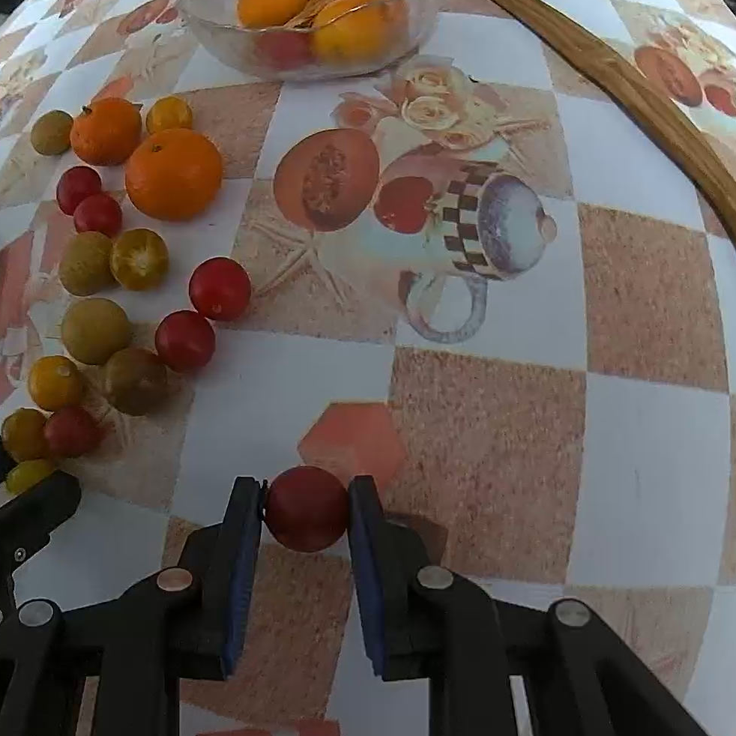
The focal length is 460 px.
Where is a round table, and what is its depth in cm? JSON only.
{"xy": [649, 389], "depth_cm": 11.9}
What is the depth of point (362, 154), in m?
0.167
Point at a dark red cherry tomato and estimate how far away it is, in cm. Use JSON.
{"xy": [308, 508], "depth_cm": 11.3}
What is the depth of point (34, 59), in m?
0.282
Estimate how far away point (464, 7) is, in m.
0.182
